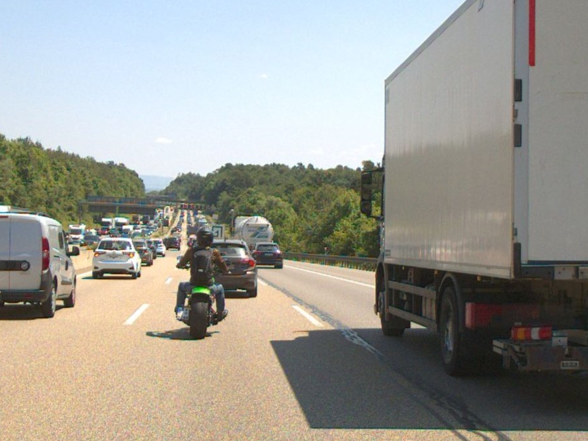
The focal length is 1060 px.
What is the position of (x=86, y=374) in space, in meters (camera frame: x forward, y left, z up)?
(11.78, 2.32, -1.63)

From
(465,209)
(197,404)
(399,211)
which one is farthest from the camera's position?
(399,211)

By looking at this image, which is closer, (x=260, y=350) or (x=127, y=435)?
(x=127, y=435)

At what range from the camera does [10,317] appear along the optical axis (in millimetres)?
19833

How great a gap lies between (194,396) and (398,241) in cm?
618

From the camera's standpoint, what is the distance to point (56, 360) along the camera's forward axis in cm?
1300

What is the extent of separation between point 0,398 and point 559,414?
5.16 m

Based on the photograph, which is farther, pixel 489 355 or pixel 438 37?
pixel 438 37

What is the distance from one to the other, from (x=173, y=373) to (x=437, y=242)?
3.55m

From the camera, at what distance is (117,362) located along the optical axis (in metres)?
12.8

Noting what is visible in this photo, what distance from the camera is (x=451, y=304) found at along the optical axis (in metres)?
12.4

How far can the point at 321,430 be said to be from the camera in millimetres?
8477

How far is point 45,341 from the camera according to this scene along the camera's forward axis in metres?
15.3

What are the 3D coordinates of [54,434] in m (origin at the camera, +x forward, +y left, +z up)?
(8.12, 1.85, -1.57)

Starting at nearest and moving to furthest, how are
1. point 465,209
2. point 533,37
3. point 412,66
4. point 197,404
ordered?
point 533,37
point 197,404
point 465,209
point 412,66

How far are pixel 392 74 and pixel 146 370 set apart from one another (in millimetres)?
6489

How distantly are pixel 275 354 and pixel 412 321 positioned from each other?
3.19 meters

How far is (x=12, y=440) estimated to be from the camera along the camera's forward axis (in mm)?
7896

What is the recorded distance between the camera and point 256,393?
1056 centimetres

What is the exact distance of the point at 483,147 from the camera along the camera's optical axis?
10.7 meters

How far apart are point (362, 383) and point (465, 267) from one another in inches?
64.0

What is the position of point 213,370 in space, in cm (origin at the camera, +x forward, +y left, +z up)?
(1226, 93, -165)

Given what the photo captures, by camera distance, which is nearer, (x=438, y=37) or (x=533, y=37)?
(x=533, y=37)
